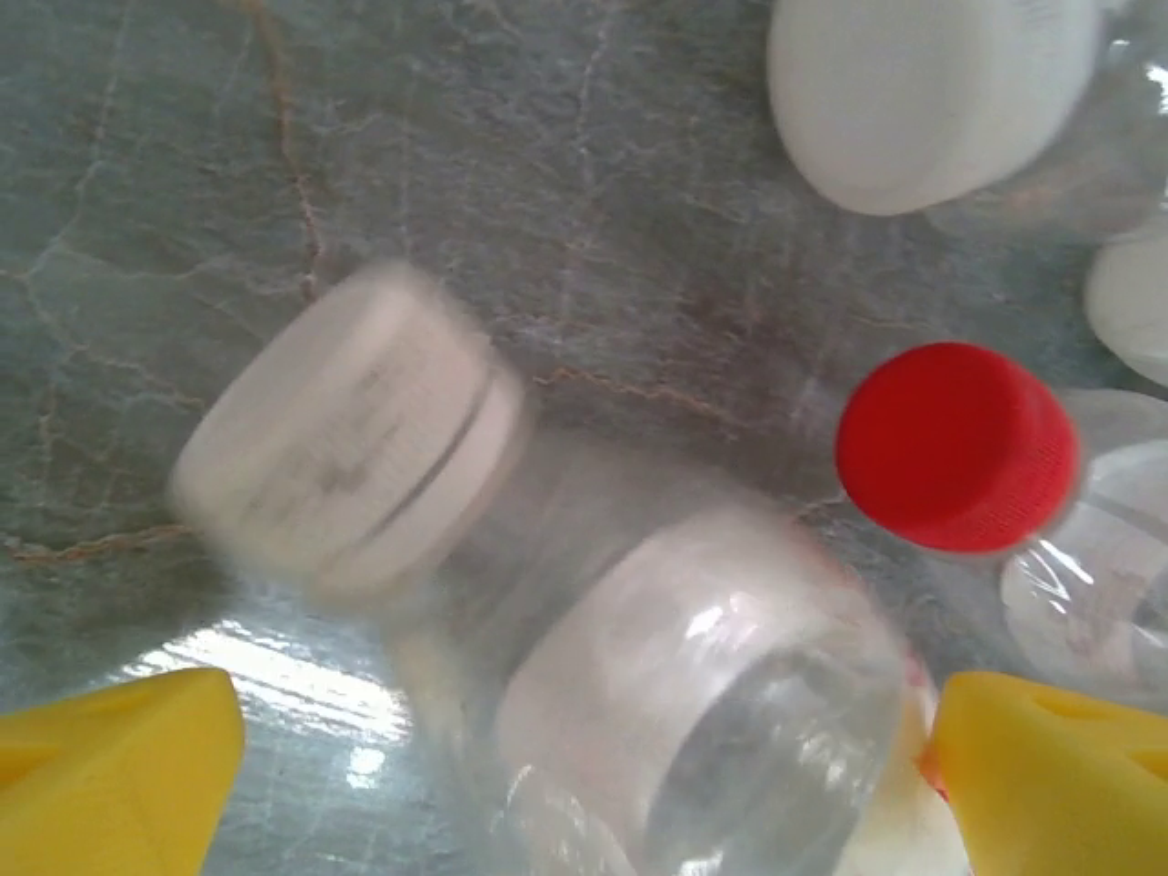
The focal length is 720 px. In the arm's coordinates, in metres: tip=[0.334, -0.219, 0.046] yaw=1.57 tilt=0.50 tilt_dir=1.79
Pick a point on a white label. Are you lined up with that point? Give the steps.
White label: at (723, 588)
Going straight down, the gripper lands at: (584, 705)
Gap right in the picture ≈ 0.015 m
Gap up in the picture ≈ 0.019 m
Picture right, in the arm's axes = (cos(yaw), sin(yaw)) = (cos(1.57), sin(1.57)) = (0.001, 1.000)
Picture up, in the arm's axes = (-sin(yaw), cos(yaw)) = (-1.000, 0.001)
Move = gap right · picture right + gap up · picture up = 0.015 · (0.001, 1.000) + 0.019 · (-1.000, 0.001) = (-0.019, 0.015) m
New position = tip + move = (0.334, -0.219) + (-0.019, 0.015) = (0.315, -0.204) m
Length of the move = √((-0.019)² + 0.015²) = 0.024 m
Lined up (within 0.02 m)? 0.024 ≥ 0.02, so no
